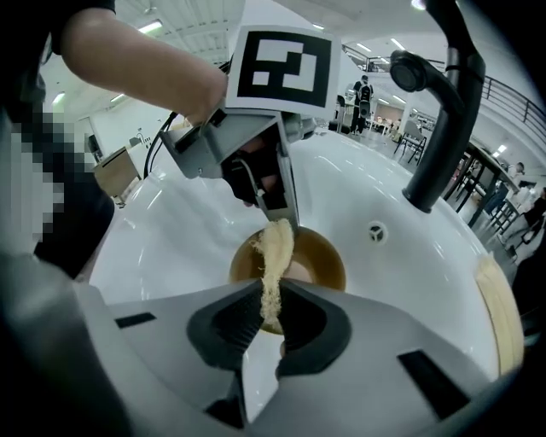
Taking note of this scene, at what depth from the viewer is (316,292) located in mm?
72

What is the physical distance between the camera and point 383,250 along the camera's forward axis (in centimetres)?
10.5

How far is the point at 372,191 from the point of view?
0.443 feet

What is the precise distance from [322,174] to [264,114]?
0.152 m

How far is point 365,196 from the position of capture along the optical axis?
13.8 centimetres

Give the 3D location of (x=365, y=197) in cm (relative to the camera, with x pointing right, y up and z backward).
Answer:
(11.3, 2.0, -13.7)

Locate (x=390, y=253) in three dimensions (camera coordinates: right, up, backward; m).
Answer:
(0.116, -0.040, -0.098)

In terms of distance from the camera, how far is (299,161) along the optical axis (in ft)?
0.741

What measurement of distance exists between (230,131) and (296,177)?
0.170 meters

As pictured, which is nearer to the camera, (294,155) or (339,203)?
(339,203)

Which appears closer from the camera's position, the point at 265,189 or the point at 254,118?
the point at 254,118

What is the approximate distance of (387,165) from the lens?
0.520 ft

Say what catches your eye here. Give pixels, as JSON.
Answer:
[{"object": "bowl", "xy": [323, 253]}]

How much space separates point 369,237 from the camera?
12.2 cm

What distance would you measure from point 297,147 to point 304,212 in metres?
0.128

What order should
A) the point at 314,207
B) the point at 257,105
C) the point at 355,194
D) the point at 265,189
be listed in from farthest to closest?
1. the point at 314,207
2. the point at 355,194
3. the point at 265,189
4. the point at 257,105

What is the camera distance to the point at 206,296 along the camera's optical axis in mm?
65
